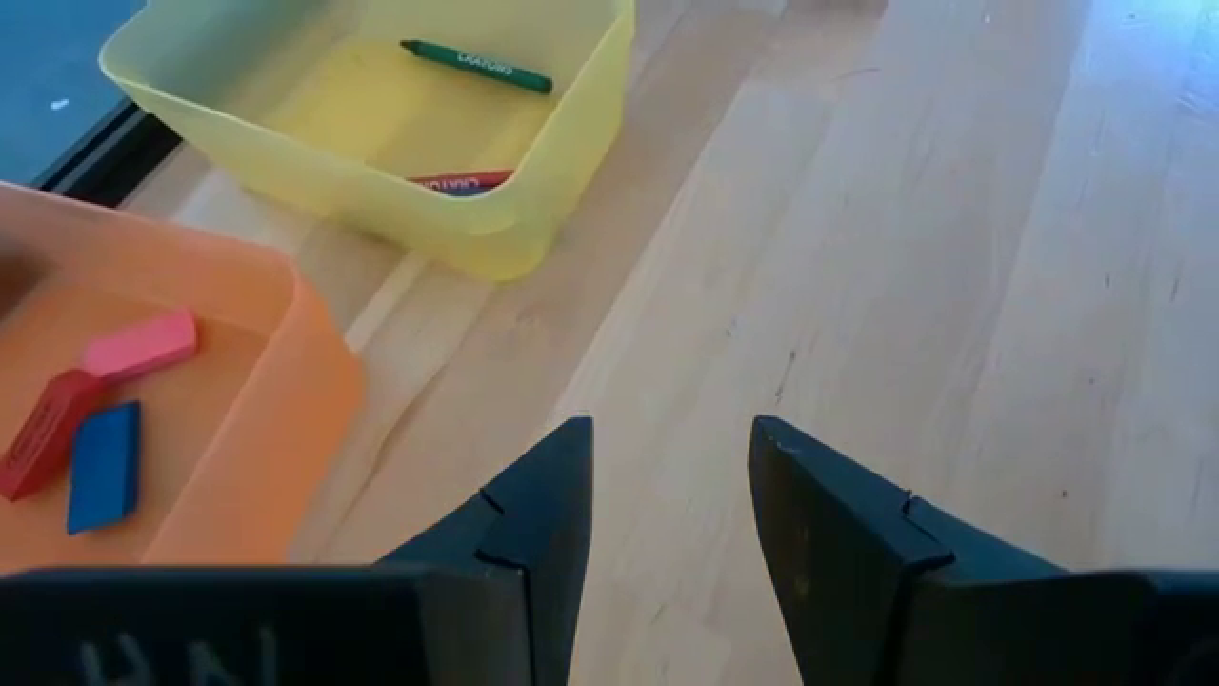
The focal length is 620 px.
If the red eraser at (40, 450) and the green crayon traded places in a tray, with the green crayon moving to where the red eraser at (40, 450) is, which way in the image would the green crayon move, right or left? left
Suppose the robot spins its wrist half a turn around the camera's viewing axis. Would the green crayon then appear right or left of the pink eraser at (128, 353)? left
Turned upside down by a half turn, would the image show the red eraser at (40, 450) in its right half? yes
Would the red eraser at (40, 450) have a smaller row number than the green crayon in an image array where row 0 is the top? no
Starting a slow downward pan at the top of the picture, which would a viewer see before the other: the blue eraser at (103, 496) or the green crayon? the green crayon
